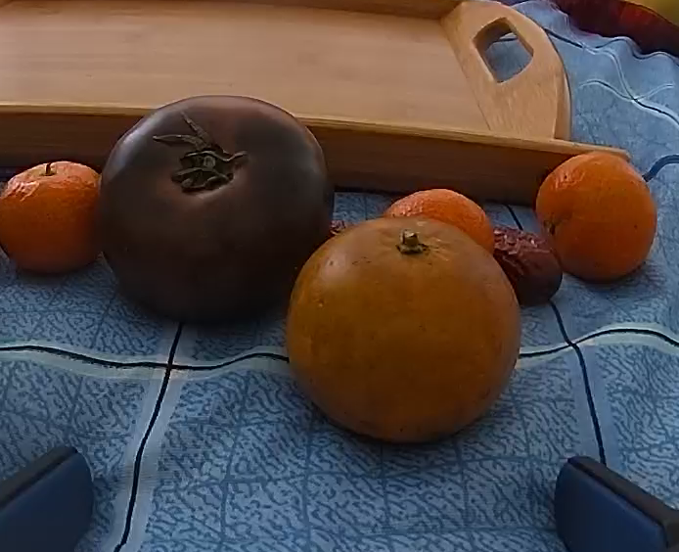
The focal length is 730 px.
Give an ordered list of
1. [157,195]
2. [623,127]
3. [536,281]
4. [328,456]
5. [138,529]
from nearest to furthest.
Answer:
[138,529], [328,456], [157,195], [536,281], [623,127]

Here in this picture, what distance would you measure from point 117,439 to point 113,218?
0.06 metres

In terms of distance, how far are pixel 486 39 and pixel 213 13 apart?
17.1 centimetres

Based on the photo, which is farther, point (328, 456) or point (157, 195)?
point (157, 195)

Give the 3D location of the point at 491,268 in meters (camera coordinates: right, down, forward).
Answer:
(0.034, -0.002, 0.159)

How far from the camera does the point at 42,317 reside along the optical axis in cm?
18.8

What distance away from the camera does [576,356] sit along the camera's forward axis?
0.19 m

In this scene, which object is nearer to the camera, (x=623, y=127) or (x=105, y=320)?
(x=105, y=320)

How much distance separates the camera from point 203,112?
0.643 ft

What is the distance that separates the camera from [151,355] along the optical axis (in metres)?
0.18

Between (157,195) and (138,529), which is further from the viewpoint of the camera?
(157,195)

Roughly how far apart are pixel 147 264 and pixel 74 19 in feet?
1.00

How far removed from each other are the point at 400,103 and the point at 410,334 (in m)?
0.21

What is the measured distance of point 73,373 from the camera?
17.2 centimetres

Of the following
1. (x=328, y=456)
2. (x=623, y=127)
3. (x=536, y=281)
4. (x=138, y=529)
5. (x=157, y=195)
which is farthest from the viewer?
(x=623, y=127)

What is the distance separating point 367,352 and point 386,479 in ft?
0.09

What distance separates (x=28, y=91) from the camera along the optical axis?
318 mm

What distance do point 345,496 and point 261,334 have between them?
0.06 metres

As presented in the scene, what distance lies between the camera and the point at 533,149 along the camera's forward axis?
0.26 meters

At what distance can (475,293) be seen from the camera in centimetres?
15.3

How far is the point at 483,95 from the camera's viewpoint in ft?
1.12

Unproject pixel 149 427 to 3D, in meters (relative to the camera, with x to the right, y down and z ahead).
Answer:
(-0.044, 0.035, 0.163)

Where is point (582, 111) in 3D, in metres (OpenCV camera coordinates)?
(0.123, -0.083, 0.349)
